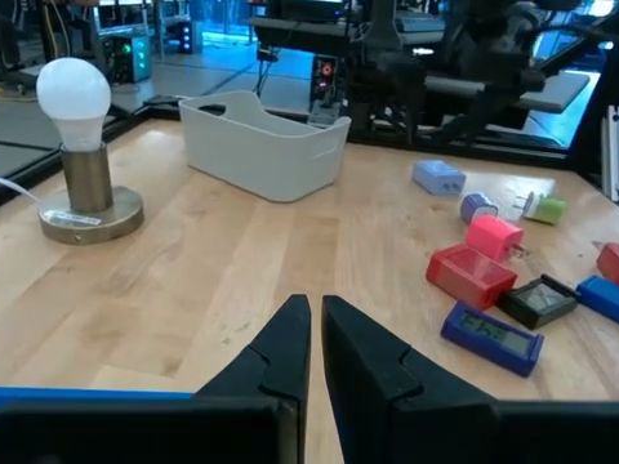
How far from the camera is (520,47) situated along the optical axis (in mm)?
433

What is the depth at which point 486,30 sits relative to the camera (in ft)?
1.468

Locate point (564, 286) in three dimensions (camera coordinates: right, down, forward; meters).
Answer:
(0.222, 0.048, 0.381)

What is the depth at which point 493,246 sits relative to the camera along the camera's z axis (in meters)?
0.422

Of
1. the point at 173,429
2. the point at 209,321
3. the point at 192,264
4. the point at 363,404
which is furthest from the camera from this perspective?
the point at 192,264

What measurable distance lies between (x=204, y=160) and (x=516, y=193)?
0.435 metres

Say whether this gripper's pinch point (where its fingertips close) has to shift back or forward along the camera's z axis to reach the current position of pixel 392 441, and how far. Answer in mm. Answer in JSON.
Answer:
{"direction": "back", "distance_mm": 49}

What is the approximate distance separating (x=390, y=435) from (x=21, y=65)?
4449 mm

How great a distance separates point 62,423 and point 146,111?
77.7 centimetres

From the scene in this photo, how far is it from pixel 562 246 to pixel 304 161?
301mm

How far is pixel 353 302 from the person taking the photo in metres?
0.352

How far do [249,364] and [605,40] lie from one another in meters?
0.776

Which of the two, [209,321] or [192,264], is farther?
[192,264]

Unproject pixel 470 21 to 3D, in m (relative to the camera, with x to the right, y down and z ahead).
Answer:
(0.167, -0.221, 0.452)

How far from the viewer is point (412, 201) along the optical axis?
54.7cm

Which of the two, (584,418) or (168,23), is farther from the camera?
(168,23)

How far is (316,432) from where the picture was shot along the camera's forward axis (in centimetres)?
24.5

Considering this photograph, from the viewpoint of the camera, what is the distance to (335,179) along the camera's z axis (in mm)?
582

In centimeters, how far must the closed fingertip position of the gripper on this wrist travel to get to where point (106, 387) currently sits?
20.5

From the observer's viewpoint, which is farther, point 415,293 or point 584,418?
point 415,293

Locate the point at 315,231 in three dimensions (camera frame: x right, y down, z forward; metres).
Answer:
(0.005, -0.001, 0.449)

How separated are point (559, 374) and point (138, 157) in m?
0.537

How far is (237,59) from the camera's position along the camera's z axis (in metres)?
4.929

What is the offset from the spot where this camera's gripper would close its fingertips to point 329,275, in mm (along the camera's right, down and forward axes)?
(16, 19, 273)

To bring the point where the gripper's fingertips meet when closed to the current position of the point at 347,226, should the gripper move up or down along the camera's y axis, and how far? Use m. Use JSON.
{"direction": "up", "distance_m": 0.026}

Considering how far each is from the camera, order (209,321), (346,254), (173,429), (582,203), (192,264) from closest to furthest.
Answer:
1. (173,429)
2. (209,321)
3. (192,264)
4. (346,254)
5. (582,203)

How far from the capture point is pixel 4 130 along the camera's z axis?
2.770 meters
